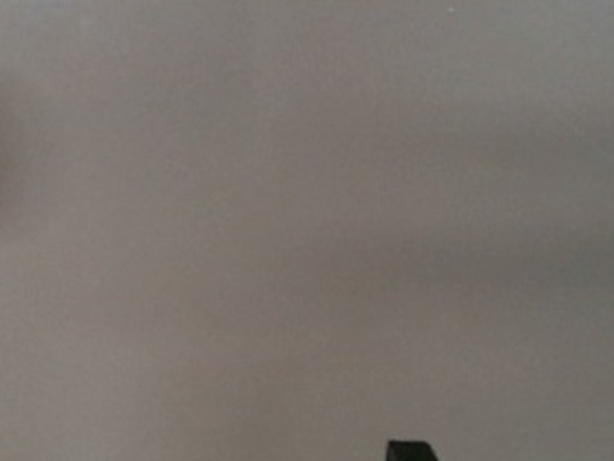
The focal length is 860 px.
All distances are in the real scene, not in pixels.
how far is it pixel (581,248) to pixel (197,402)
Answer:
312 millimetres
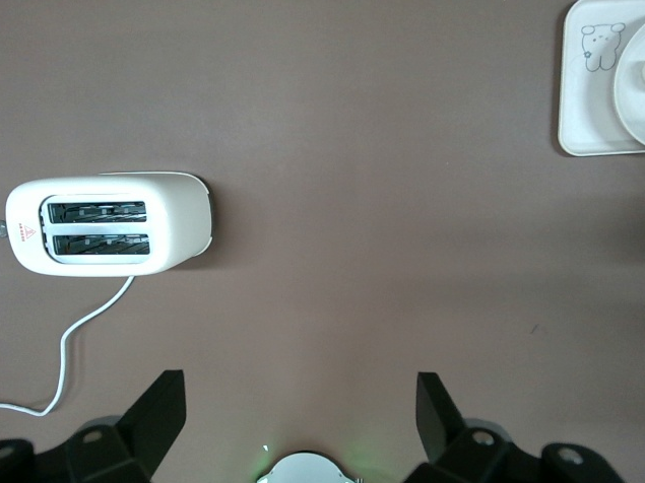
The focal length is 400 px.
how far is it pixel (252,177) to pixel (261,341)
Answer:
280 millimetres
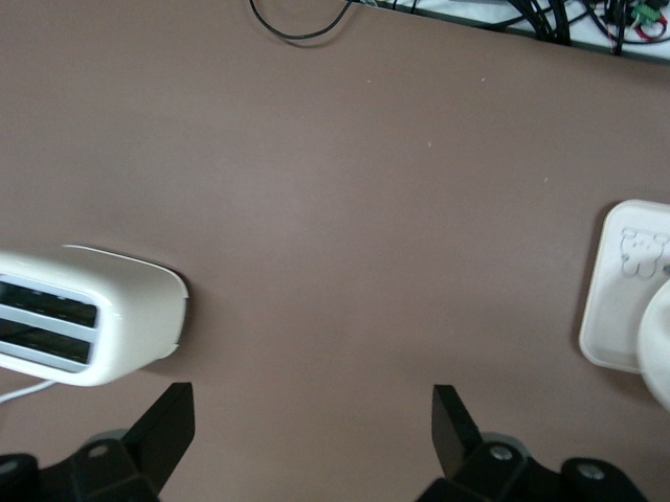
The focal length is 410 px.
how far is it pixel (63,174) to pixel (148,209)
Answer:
145 millimetres
